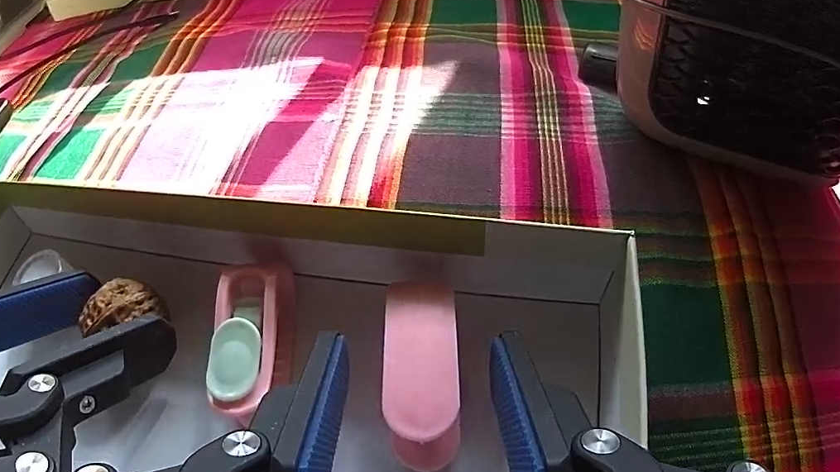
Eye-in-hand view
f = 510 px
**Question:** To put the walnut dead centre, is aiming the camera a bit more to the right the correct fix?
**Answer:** no

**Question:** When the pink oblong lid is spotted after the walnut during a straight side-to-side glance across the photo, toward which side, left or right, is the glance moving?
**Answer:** right

